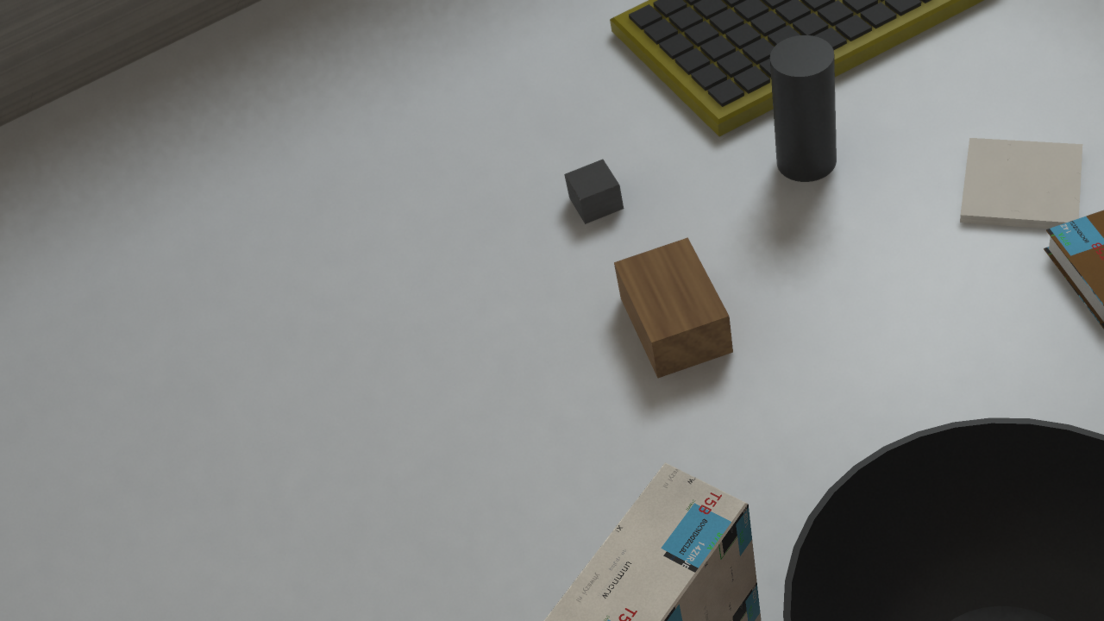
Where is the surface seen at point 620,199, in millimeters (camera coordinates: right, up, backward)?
(40, 65, -879)

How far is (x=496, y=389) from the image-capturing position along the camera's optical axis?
31.97 inches

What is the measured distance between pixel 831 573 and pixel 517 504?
0.573ft

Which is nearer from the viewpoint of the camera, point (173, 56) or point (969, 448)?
point (969, 448)

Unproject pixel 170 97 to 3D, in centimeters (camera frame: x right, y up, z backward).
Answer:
(-26.1, 14.6, -102.4)

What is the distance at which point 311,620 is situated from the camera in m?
0.736

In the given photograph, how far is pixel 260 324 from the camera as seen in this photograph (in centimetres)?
87.2

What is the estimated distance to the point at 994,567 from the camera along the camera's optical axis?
2.245 feet

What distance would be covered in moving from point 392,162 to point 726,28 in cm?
22.9

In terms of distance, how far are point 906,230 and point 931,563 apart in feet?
0.737

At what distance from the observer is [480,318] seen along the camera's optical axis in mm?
847

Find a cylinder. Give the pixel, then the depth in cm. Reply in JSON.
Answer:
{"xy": [804, 107], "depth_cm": 83.2}

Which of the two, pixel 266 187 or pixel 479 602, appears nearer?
pixel 479 602

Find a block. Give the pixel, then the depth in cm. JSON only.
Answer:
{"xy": [674, 307], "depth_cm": 79.0}

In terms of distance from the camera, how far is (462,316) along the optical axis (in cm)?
85.1

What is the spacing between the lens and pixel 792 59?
82.6 centimetres

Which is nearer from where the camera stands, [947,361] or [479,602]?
[479,602]

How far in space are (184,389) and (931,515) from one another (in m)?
0.419

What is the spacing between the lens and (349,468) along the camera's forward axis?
2.601ft
